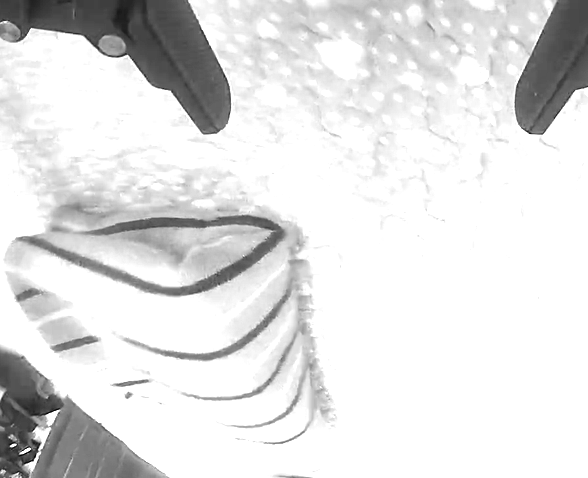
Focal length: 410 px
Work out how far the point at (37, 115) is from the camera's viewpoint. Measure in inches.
~8.2 inches.
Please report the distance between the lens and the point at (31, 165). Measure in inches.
~9.5 inches.
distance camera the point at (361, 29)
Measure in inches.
~5.4 inches.
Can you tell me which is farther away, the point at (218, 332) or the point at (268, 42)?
The point at (218, 332).
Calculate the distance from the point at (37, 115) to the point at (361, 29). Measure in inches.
~7.9 inches.
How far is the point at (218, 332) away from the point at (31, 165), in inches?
~7.4 inches.
